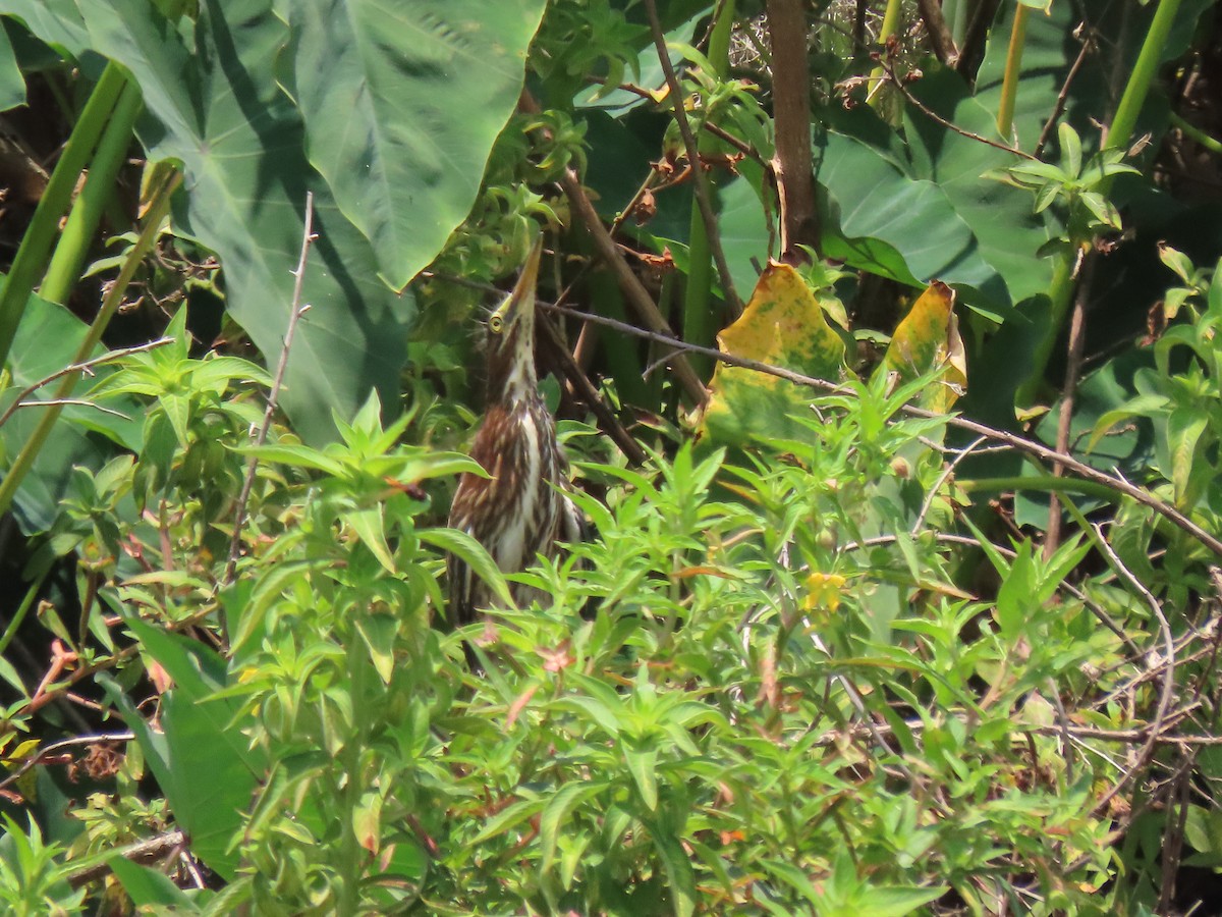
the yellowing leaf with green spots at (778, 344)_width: 0.09 m
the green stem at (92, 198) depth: 1.36 m
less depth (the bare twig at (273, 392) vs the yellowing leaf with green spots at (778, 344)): the bare twig
